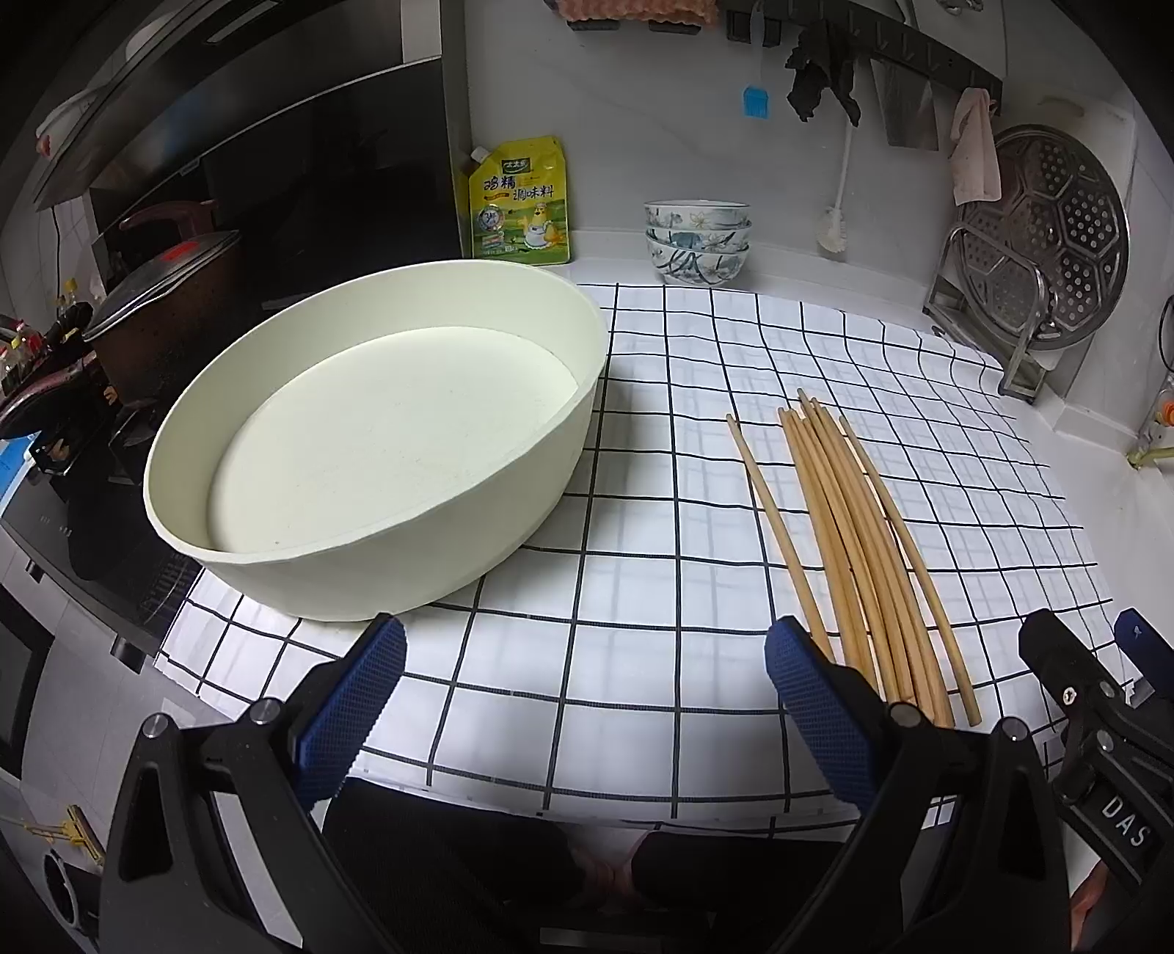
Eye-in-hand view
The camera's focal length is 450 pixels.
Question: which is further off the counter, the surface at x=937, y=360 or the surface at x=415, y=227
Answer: The surface at x=415, y=227.

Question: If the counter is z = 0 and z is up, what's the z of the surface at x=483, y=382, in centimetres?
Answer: 2.1 cm.

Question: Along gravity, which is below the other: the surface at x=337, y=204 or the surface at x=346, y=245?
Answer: The surface at x=346, y=245.

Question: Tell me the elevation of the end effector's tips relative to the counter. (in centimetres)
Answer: 6.6 cm.

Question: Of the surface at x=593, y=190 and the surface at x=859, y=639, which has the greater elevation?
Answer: The surface at x=593, y=190.

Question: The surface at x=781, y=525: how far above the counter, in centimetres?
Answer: 0.0 cm.

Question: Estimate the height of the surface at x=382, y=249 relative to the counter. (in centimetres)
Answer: 4.9 cm.

